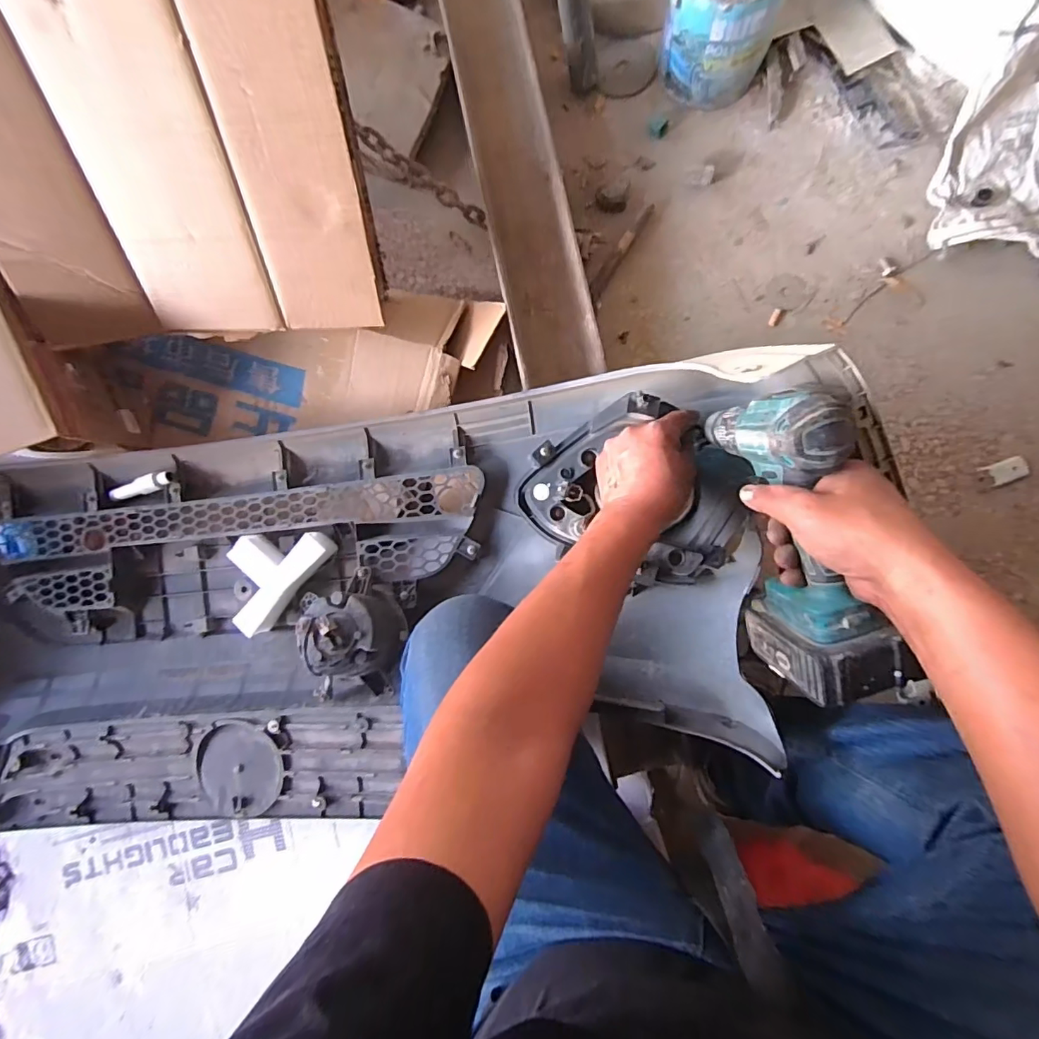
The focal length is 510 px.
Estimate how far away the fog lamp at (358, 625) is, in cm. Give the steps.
Endpoints: (368, 568), (368, 688)
Actual size: about 16.1 cm
Size in pixels = 688 - 568 = 120 px
Depth = focal length * actual size / size in pixels = 510 * 16.1 / 120 = 68.4 cm
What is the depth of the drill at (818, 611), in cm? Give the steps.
Endpoints: (768, 395), (846, 704)
Actual size: about 26.4 cm
Size in pixels = sqrt((846 - 768)^2 + (704 - 395)^2) = 319 px
Depth = focal length * actual size / size in pixels = 510 * 26.4 / 319 = 42.2 cm
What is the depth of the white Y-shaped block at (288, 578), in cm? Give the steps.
Endpoints: (322, 533), (239, 631)
Actual size: about 19.8 cm
Size in pixels = sqrt((322 - 239)^2 + (631 - 533)^2) = 128 px
Depth = focal length * actual size / size in pixels = 510 * 19.8 / 128 = 78.9 cm
